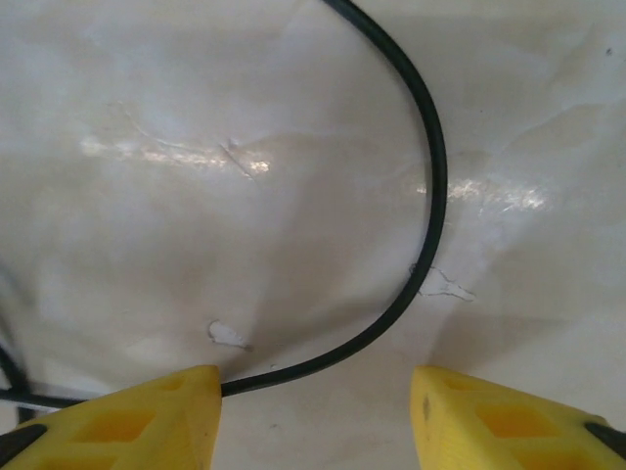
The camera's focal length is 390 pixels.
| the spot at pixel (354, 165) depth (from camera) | 85 millimeters. |
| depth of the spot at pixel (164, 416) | 67 millimeters. |
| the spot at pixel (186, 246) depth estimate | 91 millimeters. |
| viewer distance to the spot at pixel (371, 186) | 86 millimeters. |
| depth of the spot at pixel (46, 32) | 83 millimeters. |
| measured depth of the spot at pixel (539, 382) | 93 millimeters. |
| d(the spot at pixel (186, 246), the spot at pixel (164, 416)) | 38 millimeters. |
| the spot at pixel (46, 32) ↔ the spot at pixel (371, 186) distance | 78 millimeters. |
